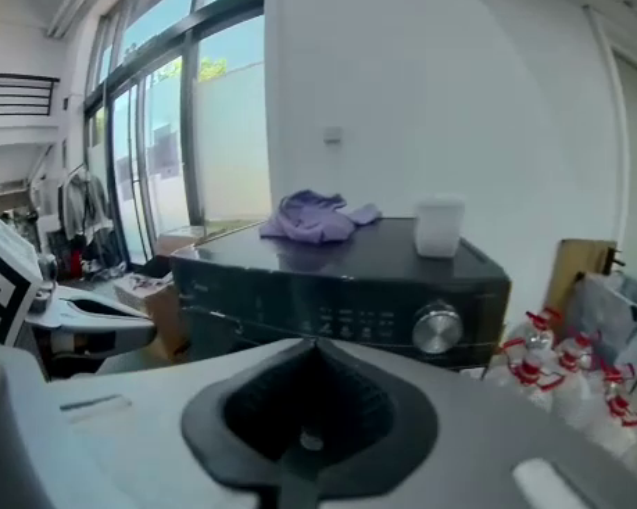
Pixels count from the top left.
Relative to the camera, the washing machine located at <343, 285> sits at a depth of 26 centimeters.
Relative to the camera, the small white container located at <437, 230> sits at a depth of 27 centimeters.
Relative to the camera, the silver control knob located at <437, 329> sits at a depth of 22 centimeters.
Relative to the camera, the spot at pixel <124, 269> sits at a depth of 221 centimeters.
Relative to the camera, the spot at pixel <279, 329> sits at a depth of 31 centimeters.
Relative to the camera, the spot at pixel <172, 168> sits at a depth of 159 centimeters.
